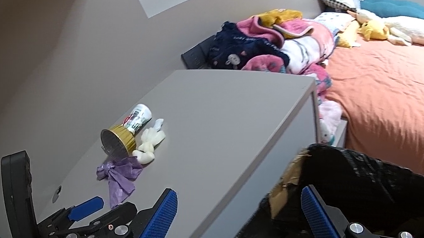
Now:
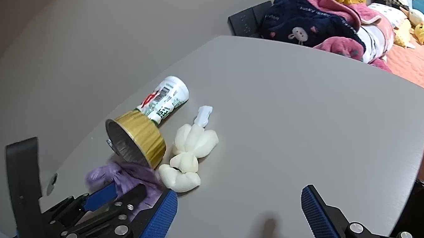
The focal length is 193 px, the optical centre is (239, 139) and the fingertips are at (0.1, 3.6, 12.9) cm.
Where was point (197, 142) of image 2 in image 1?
[152, 136]
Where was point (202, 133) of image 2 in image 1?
[155, 132]
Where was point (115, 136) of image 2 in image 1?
[108, 141]
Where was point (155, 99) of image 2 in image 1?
[130, 119]
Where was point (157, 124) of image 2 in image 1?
[133, 134]
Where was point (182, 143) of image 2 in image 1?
[144, 138]
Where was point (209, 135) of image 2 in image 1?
[159, 133]
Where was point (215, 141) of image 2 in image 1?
[163, 135]
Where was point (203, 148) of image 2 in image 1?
[155, 139]
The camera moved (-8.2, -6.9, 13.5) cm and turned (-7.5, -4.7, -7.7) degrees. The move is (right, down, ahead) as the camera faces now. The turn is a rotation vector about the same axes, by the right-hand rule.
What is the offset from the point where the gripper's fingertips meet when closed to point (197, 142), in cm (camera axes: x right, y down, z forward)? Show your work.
Match in image 1: (152, 136)
Lens distortion: small
Without the rotation = (152, 136) rotated by (7.5, 4.7, 7.7) degrees = (172, 101)
Parallax in y = 101 - 142 = -41 px
Pixels from centre = 101 - 139 = -38 px
Depth = (focal length * move down - pixels from centre * move ahead) / parallax = (193 * (-6.9) - (-38) * 13.5) / (-41) = (-1331.7 - (-513)) / (-41) = -818.7 / (-41) = 20.0 cm
Right of the camera = (x - centre x) * depth / focal length = (197 - 239) * 20.0 / 193 = -4.4 cm
Down from the camera = (y - centre y) * depth / focal length = (142 - 139) * 20.0 / 193 = 0.3 cm
Offset = (right, down, depth) - fingertips = (-4.4, 0.3, 20.0) - (0.1, 3.6, 12.9) = (-4.5, -3.3, 7.1) cm
If I closed now, would that point be between the fingertips? no
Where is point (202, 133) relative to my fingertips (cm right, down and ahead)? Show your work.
Match in image 1: (155, 132)
Lens distortion: too large to triangulate
Depth ≈ 19.6 cm
Right of the camera = (x - centre x) * depth / focal length = (202 - 239) * 19.6 / 193 = -3.8 cm
Down from the camera = (y - centre y) * depth / focal length = (133 - 139) * 19.6 / 193 = -0.6 cm
Offset = (right, down, depth) - fingertips = (-3.8, -0.6, 19.6) - (0.1, 3.6, 12.9) = (-3.9, -4.2, 6.7) cm
If I closed now, would that point be between the fingertips? no
